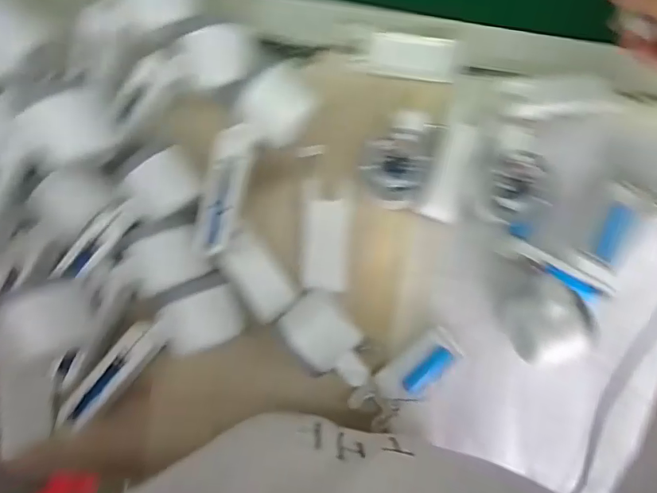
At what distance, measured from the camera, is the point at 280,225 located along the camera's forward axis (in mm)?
415

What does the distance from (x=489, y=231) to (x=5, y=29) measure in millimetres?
431

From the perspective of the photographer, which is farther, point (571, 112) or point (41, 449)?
point (571, 112)

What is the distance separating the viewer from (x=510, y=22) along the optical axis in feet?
1.95

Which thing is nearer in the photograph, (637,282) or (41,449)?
(41,449)

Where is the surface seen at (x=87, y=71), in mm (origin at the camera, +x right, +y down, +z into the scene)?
(-192, -140, 377)

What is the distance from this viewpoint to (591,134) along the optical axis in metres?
0.43

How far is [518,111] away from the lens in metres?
0.41

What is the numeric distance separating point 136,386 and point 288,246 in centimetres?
17.6

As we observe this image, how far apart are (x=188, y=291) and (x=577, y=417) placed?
36.7 centimetres

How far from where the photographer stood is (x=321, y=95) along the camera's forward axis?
1.345 ft

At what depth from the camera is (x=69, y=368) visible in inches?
14.64

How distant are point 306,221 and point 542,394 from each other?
0.27 m

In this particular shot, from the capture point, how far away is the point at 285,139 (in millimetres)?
399

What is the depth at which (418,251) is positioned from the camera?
0.43m

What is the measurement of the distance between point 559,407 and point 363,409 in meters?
0.18

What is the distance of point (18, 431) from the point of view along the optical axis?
1.200 ft

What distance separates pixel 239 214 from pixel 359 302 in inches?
5.22

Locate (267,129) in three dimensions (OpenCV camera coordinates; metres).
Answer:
(-0.050, -0.096, 0.388)

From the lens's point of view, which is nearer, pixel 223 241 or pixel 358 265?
pixel 223 241

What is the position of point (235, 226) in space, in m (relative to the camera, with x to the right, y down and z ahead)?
(-0.080, -0.018, 0.409)
